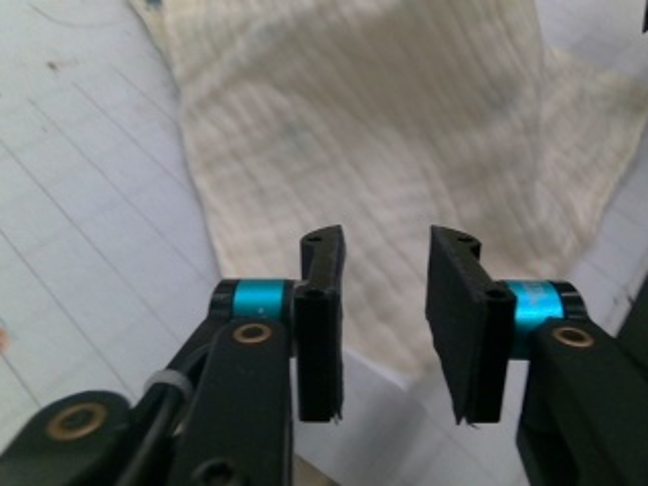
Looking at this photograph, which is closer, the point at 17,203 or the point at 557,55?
the point at 17,203

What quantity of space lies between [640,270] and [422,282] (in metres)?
0.10

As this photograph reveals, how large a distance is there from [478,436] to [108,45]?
24.2 centimetres

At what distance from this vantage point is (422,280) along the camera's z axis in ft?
0.55

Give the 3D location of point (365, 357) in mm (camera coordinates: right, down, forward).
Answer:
(14, 39, 148)

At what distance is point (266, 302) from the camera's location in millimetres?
81

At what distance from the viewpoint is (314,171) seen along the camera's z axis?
182 millimetres

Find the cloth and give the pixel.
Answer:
[391,130]

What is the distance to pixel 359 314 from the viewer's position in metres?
0.16

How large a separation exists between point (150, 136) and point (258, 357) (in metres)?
0.16

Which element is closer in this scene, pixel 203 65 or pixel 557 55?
pixel 203 65

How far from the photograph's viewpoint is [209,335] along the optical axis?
0.08 metres

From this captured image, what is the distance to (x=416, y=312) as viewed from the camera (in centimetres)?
15.9

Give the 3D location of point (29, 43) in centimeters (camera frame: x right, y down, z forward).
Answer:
(-14.3, -9.7, 21.8)

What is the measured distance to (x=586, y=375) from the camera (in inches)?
2.34

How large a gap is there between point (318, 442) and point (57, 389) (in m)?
0.08

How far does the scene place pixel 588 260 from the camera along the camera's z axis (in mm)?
182

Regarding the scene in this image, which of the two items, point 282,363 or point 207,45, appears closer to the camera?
point 282,363
